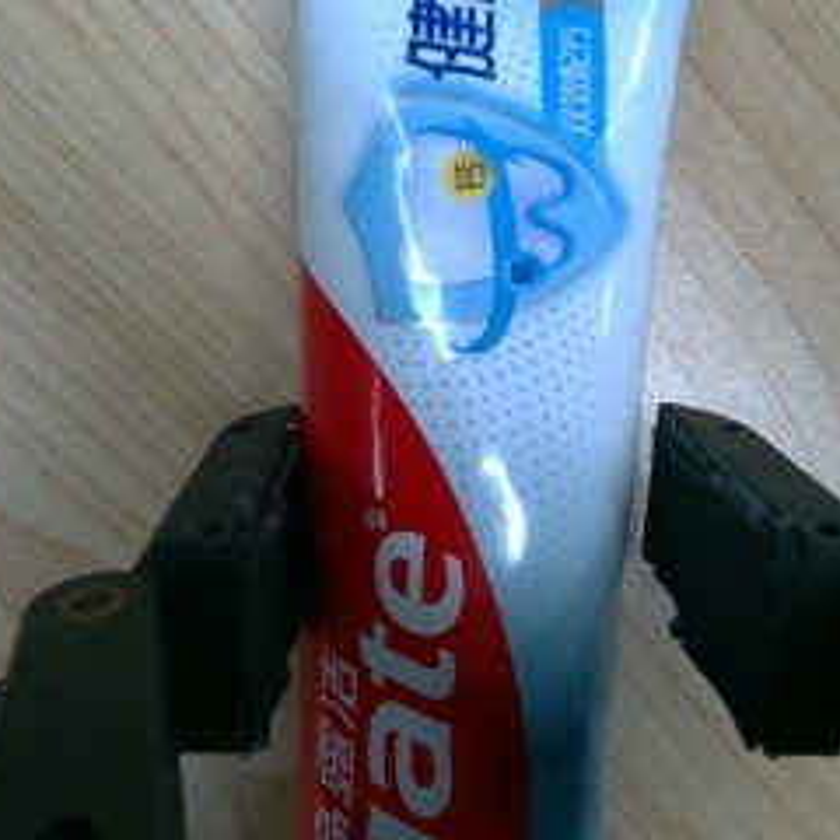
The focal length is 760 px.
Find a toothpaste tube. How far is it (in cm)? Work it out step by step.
Position in the image: (488, 103)
Edge pixels: (306, 420), (635, 420)
Apparent size = 635 - 306 = 329 px
Actual size ≈ 3.4 cm
Distance = focal length * actual size / apparent size = 760 * 3.4 / 329 = 7.9 cm
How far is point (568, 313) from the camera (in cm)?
7.4
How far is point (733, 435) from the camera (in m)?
0.085
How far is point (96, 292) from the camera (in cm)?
11.0
